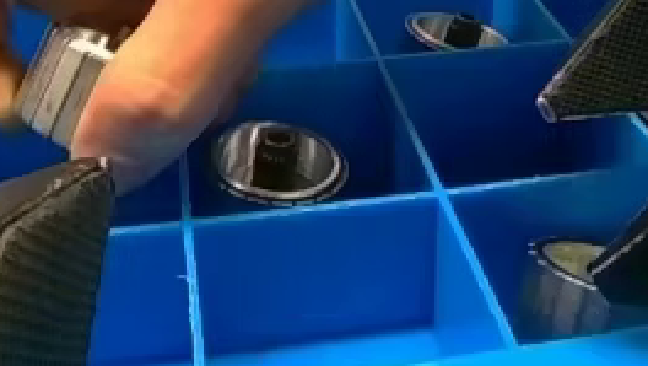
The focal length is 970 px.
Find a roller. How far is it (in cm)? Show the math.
Pixel: (67, 79)
Opposite edges: (36, 131), (87, 30)
Apparent span = √((87 - 36)² + (131 - 30)²) = 113 px
Physical span ≈ 2.4 cm
Distance from the camera = focal length × physical span / apparent span = 970 × 2.4 / 113 = 20.6 cm
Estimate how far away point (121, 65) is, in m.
0.181
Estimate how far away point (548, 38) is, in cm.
26.5
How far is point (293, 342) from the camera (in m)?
0.211
